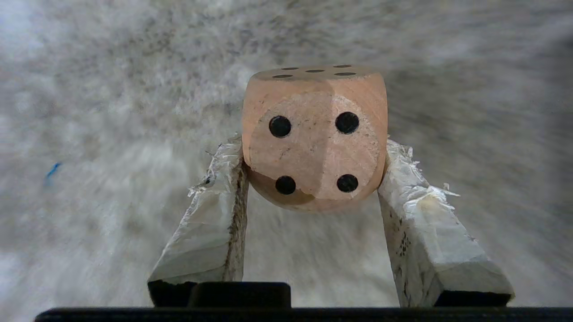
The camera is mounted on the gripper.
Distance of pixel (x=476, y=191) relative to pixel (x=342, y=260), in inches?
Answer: about 3.2 inches
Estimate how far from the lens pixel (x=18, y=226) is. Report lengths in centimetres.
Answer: about 22.5 centimetres
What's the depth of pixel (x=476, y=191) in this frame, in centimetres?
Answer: about 14.6 centimetres
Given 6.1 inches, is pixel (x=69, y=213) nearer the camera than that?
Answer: nope
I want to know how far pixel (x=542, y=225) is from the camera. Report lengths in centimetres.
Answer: about 14.2 centimetres
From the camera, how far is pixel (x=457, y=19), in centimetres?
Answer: about 13.2 centimetres
